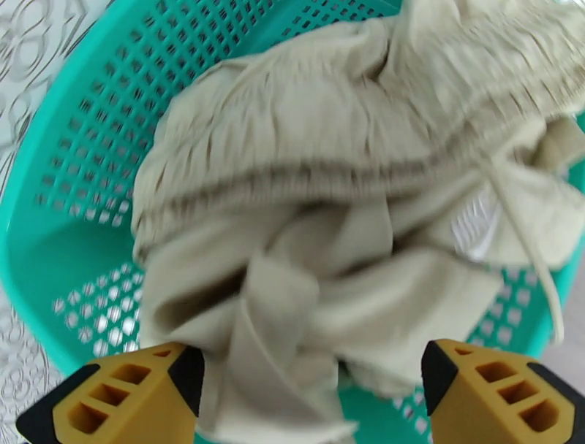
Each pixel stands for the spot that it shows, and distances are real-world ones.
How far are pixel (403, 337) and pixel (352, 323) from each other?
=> 2.6 cm
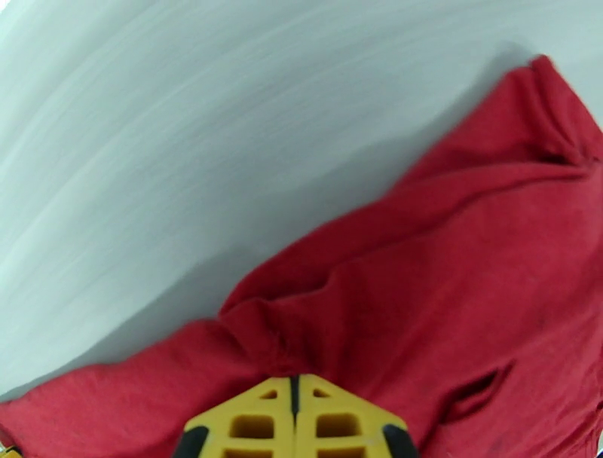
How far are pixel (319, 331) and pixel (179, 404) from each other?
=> 7.5 cm
